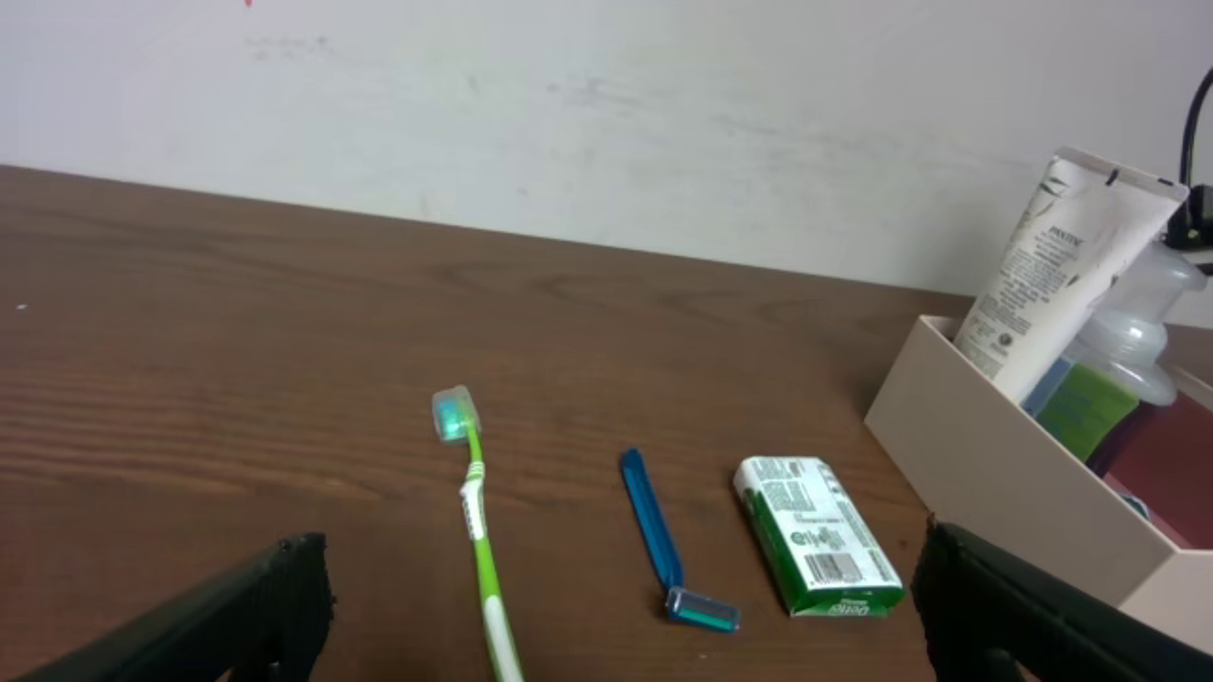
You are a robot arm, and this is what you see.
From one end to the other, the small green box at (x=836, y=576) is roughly 0.085 m.
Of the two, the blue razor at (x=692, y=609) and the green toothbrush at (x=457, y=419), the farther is the green toothbrush.
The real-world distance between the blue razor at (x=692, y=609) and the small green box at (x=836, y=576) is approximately 0.070 m.
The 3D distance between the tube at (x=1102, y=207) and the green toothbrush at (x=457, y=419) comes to 0.357 m.
